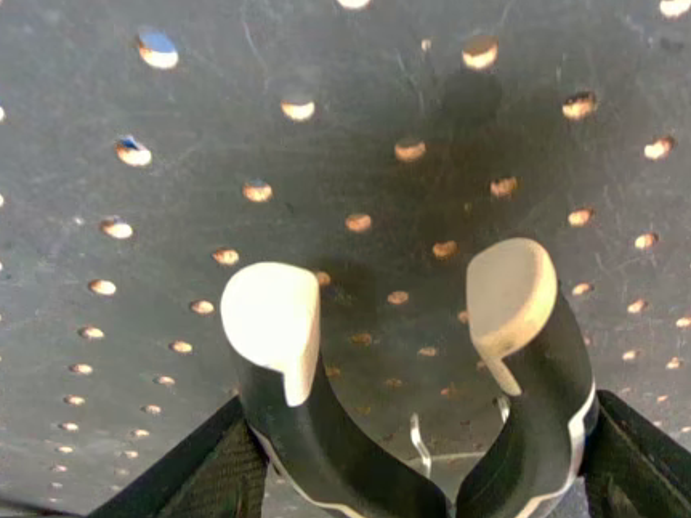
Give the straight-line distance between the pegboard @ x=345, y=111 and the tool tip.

~5.9 centimetres

